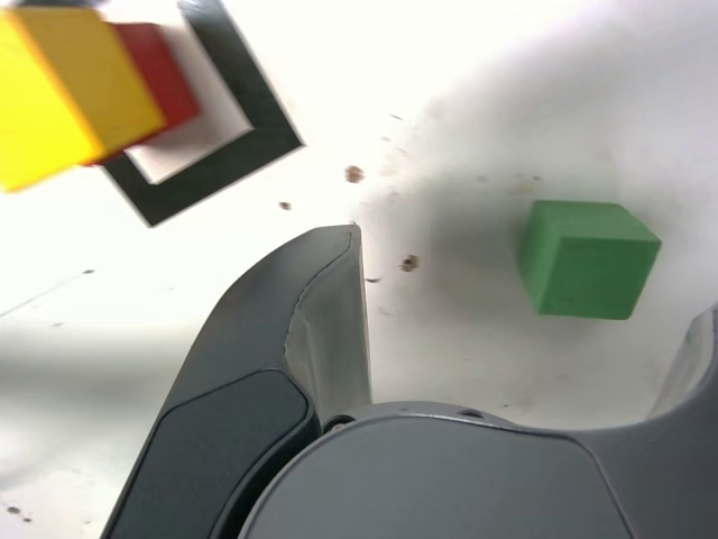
Query: Let me know how far beyond the yellow cube at x=67, y=89 the surface at x=618, y=312 sits along the viewing direction. (in centimetres)
Result: 6.6 cm
Query: Give me the depth of the green cube at x=587, y=256. (in centimetres)
Result: 17.8 cm
Query: I need to know: is the surface at x=212, y=363 nearer the camera than the surface at x=533, y=163 is? Write 1 for yes and 0 for no.
Result: 1
Query: Which sits in front relative to the camera, the surface at x=498, y=27 or the surface at x=19, y=305?
Result: The surface at x=498, y=27
Query: Of the surface at x=34, y=284 and the surface at x=324, y=60, which is a longer way from the camera?
Result: The surface at x=34, y=284
